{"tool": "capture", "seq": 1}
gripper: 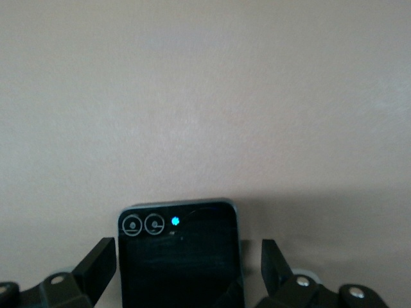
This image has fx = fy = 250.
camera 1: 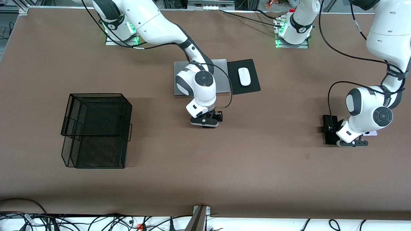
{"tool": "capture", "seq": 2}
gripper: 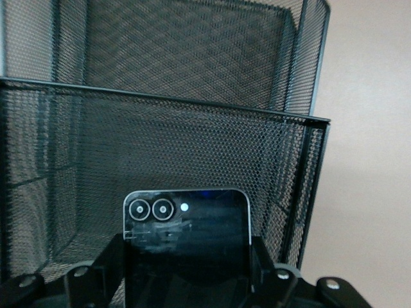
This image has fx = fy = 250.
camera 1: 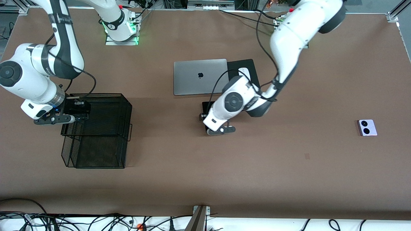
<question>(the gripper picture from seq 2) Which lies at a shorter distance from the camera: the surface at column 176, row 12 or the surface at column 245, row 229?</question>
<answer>The surface at column 245, row 229 is in front.</answer>
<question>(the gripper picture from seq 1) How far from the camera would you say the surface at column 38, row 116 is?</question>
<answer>Depth: 171 millimetres.</answer>
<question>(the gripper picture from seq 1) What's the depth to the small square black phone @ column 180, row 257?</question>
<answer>I'd say 140 millimetres.</answer>
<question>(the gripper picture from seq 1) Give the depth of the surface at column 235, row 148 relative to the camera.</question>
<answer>160 millimetres.</answer>
